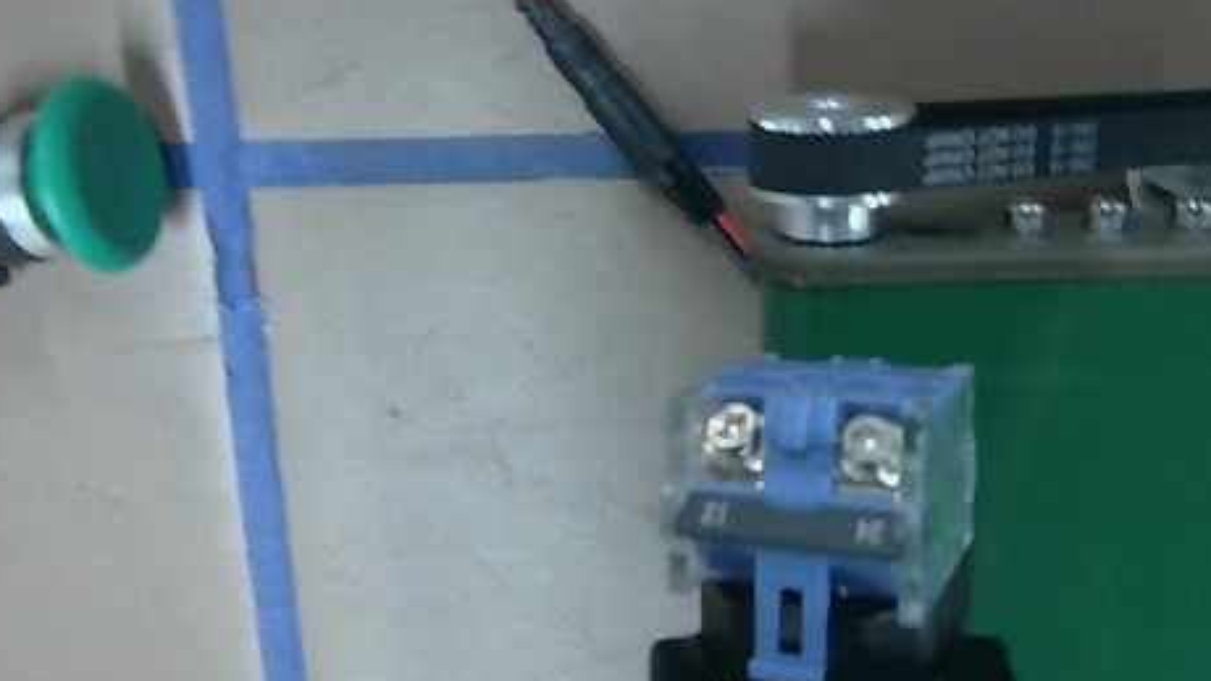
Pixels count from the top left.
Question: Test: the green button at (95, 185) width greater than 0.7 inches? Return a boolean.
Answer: True

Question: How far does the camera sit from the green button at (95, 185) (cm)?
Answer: 23.2 centimeters, roughly.

